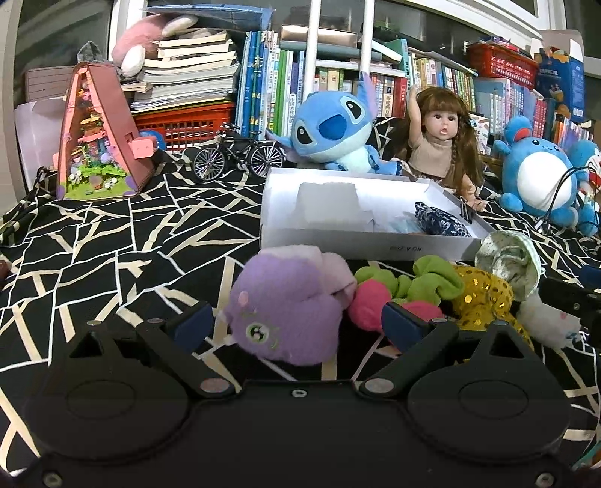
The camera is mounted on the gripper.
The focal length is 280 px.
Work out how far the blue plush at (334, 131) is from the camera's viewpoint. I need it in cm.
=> 43.6 cm or so.
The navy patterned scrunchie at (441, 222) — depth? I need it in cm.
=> Estimated at 30.3 cm.
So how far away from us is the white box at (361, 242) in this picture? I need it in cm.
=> 27.9 cm, roughly.
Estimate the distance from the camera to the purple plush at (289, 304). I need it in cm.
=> About 16.8 cm.
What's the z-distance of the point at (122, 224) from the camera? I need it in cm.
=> The camera is 32.3 cm from the point at (122, 224).
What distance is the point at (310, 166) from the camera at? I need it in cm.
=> The depth is 53.1 cm.
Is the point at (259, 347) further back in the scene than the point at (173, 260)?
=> no
